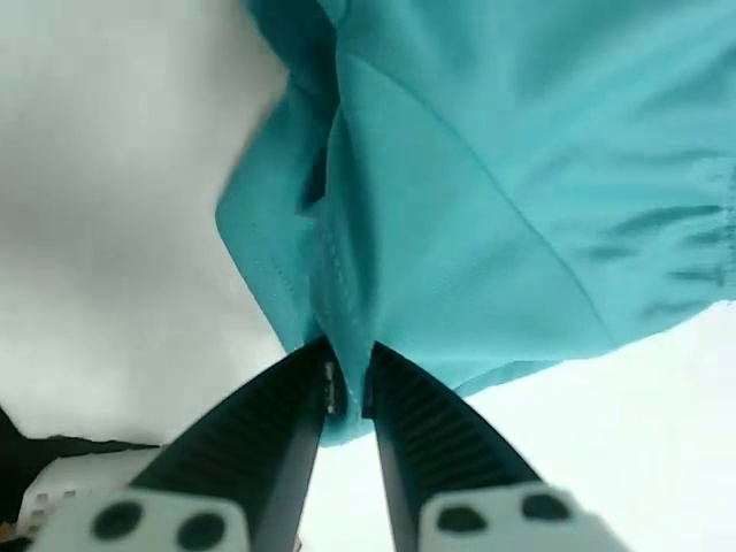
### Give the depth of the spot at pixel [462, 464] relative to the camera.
9.0 cm

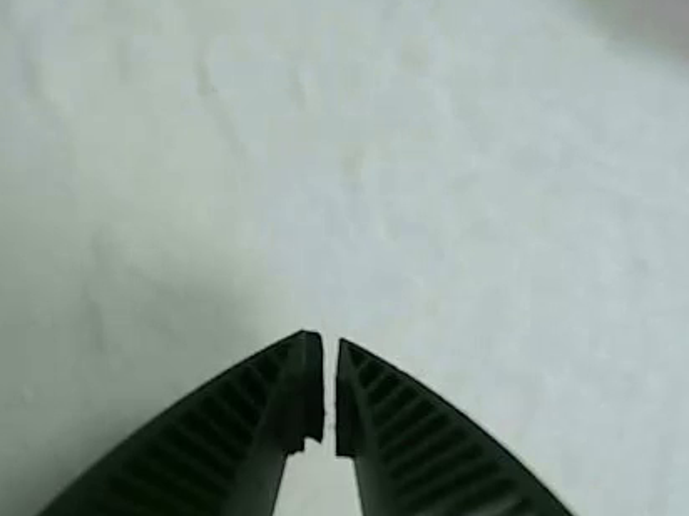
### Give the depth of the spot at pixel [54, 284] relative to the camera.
14.7 cm

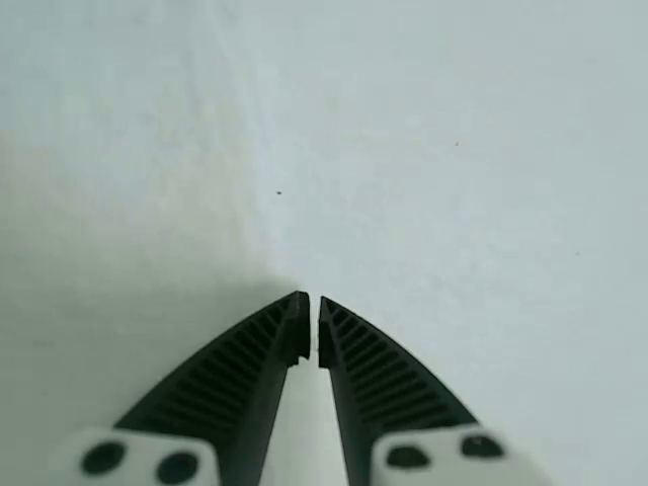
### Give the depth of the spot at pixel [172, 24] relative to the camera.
11.9 cm

